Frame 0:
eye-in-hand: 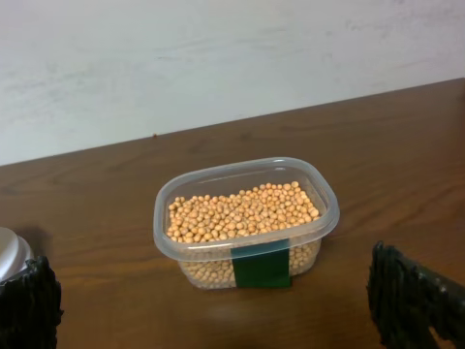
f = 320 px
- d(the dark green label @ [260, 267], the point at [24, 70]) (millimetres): 521
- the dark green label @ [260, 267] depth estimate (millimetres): 265
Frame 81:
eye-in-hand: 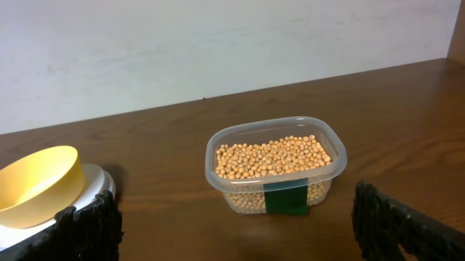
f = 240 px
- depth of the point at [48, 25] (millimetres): 518
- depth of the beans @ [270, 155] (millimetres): 299
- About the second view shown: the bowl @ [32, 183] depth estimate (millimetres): 334
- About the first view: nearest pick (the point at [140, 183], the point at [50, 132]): point at [140, 183]
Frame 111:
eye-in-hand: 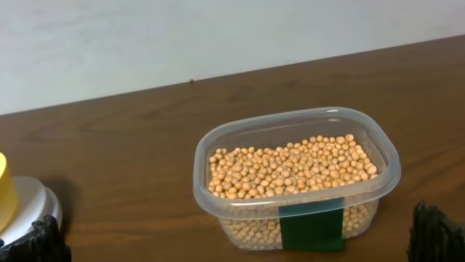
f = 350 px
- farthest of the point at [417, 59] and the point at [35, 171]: point at [417, 59]
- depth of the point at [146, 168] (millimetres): 422
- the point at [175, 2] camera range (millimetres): 549
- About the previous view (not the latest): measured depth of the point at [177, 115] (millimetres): 566
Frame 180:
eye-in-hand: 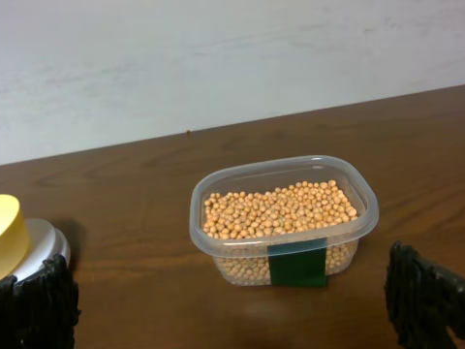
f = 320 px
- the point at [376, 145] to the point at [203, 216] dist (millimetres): 315
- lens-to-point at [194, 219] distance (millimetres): 274
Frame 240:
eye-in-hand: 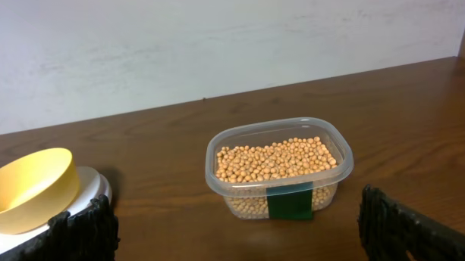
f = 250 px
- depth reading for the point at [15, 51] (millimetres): 542
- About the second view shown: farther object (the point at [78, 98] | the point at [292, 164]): point at [78, 98]
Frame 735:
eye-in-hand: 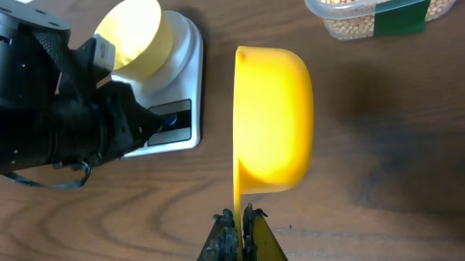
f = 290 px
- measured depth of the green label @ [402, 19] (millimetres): 286
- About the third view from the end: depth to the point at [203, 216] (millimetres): 289
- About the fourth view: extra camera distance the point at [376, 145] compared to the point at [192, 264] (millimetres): 147
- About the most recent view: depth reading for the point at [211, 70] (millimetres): 401
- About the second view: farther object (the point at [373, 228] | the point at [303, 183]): point at [303, 183]
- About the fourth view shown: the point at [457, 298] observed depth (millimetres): 67
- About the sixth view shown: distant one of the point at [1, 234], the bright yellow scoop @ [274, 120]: point at [1, 234]
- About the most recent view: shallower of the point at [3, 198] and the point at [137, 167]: point at [137, 167]
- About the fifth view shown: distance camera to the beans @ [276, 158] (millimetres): 299
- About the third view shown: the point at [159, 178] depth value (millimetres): 401
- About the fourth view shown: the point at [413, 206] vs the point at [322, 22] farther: point at [322, 22]
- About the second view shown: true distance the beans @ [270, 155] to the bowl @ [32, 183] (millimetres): 338
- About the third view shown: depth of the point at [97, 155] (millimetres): 465
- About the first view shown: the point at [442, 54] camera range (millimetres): 629
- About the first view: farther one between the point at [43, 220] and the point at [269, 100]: point at [269, 100]
